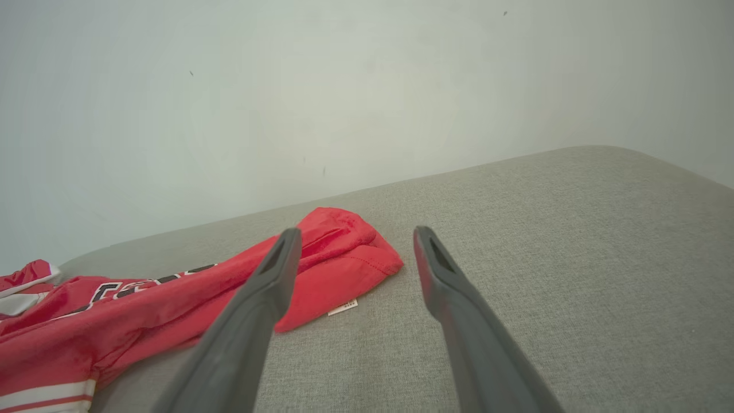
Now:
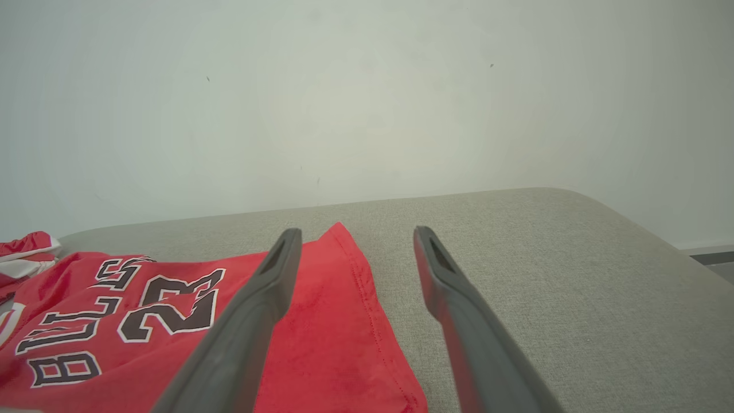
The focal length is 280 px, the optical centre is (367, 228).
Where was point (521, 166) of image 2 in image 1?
[547, 125]
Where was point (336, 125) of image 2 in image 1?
[336, 105]
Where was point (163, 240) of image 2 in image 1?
[164, 255]
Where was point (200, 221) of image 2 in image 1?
[203, 229]
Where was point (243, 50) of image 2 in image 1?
[223, 34]
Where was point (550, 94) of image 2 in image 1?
[575, 39]
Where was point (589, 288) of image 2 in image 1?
[675, 261]
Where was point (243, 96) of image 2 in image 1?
[230, 86]
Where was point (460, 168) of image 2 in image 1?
[478, 136]
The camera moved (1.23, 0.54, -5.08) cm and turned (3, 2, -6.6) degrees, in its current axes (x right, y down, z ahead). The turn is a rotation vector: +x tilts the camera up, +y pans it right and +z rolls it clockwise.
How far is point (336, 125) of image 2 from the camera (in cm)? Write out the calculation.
Same point in image 1: (336, 105)
Lens distortion: small
Without the rotation = (336, 105) rotated by (-3, -2, 6.6) degrees = (340, 118)
Shift in y = 118 − 125 = -7 px, too small to triangulate
Estimated depth ≈ 59.8 cm
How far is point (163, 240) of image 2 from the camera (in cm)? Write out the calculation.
Same point in image 1: (164, 255)
Lens distortion: small
Without the rotation = (164, 255) rotated by (-3, -2, 6.6) degrees = (145, 246)
Shift in x = 145 − 163 = -18 px
Pixels from centre = 145 − 367 = -222 px
Depth = (focal length × move right − pixels from centre × move ahead) / shift = (280 × 1.23 − (-222) × (-5.08)) / (-18) = (344.4 − 1127.76) / (-18) = -783.36 / (-18) = 43.5 cm
